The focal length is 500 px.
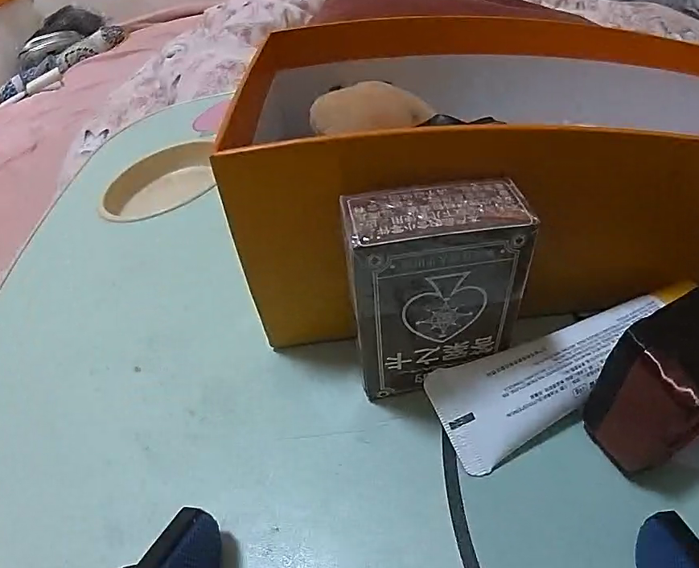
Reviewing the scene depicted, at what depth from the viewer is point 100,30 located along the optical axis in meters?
1.136

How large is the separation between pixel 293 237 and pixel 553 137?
70 mm

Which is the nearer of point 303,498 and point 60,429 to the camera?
point 303,498

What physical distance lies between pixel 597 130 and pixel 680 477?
0.095 meters

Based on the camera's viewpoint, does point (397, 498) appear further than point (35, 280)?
No

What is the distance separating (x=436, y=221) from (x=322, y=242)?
0.038 metres

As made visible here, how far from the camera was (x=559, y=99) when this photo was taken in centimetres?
22.9

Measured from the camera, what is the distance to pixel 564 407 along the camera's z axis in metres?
0.120

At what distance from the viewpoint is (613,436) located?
0.348 feet

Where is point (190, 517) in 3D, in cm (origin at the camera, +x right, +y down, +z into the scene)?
(-3.8, 5.1, 9.9)

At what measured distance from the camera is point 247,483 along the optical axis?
12.1 centimetres

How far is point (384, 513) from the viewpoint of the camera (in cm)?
11.1

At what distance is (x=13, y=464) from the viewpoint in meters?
0.132

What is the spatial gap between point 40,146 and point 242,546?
906 mm

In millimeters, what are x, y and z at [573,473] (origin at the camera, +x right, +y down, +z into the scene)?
(57, 48, 111)

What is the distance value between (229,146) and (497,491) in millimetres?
112

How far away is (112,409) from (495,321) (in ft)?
0.396

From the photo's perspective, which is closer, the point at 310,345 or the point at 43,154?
the point at 310,345

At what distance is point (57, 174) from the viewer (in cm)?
64.2

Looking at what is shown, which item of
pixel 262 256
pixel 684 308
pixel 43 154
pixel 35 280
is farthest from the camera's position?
pixel 43 154

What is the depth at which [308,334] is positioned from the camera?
0.152m

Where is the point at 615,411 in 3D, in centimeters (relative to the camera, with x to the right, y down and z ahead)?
(6.3, 2.9, 10.3)

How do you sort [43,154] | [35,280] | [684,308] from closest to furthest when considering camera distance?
[684,308], [35,280], [43,154]
